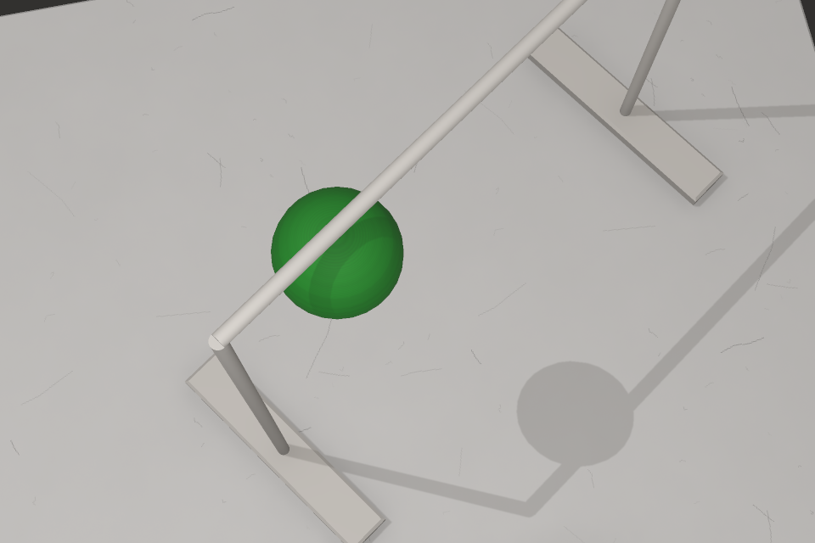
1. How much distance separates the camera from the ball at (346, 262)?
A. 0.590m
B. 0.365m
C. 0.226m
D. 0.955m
A
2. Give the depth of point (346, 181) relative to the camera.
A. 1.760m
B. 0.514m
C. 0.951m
C
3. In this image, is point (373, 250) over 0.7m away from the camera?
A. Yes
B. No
B
